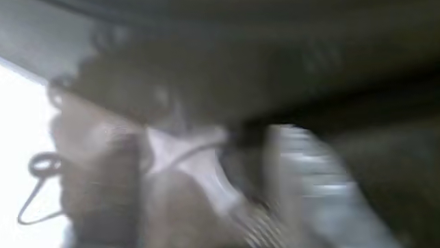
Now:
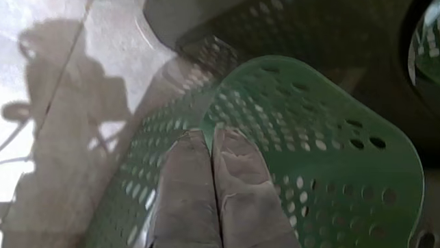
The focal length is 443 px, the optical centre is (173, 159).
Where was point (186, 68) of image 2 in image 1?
[252, 208]
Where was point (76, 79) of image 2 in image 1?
[149, 213]
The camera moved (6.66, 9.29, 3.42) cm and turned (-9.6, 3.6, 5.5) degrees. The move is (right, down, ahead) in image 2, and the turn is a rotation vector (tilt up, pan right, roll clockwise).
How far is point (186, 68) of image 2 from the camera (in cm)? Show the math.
In image 1: (252, 208)
Lens distortion: small
Corrected for the turn = (252, 208) rotated by (9.6, -3.6, -5.5) degrees = (224, 127)
Disparity in y = 127 − 68 = 59 px
Pixels from centre = 127 − 159 = -32 px
Depth = (focal length × move down − pixels from centre × move ahead) / disparity = (443 × 9.29 − (-32) × 3.42) / 59 = (4115.47 − (-109.44)) / 59 = 4224.91 / 59 = 71.6 cm
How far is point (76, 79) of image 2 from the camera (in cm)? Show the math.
In image 1: (149, 213)
Lens distortion: small
Corrected for the turn = (149, 213) rotated by (9.6, -3.6, -5.5) degrees = (123, 142)
Disparity in y = 142 − 79 = 63 px
Pixels from centre = 142 − 159 = -17 px
Depth = (focal length × move down − pixels from centre × move ahead) / disparity = (443 × 9.29 − (-17) × 3.42) / 63 = (4115.47 − (-58.14)) / 63 = 4173.61 / 63 = 66.2 cm
